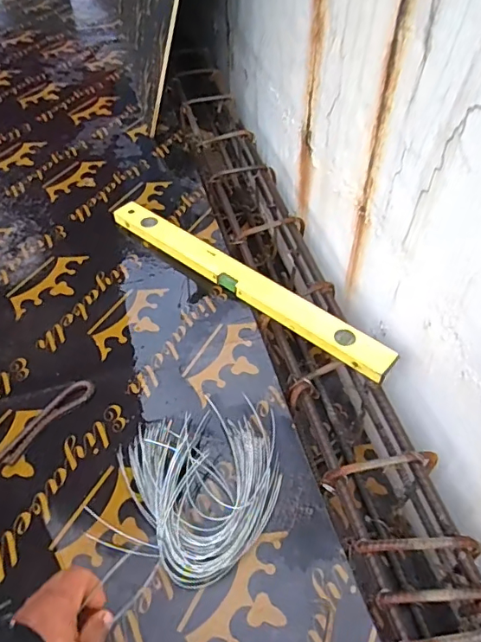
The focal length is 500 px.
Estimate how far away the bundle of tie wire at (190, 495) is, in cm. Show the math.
Edge pixels: (209, 401), (209, 585)
True span: about 22.7 cm
Span in pixels = 585 - 401 = 184 px
Distance from the camera = focal length * true span / span in pixels = 500 * 22.7 / 184 = 61.7 cm
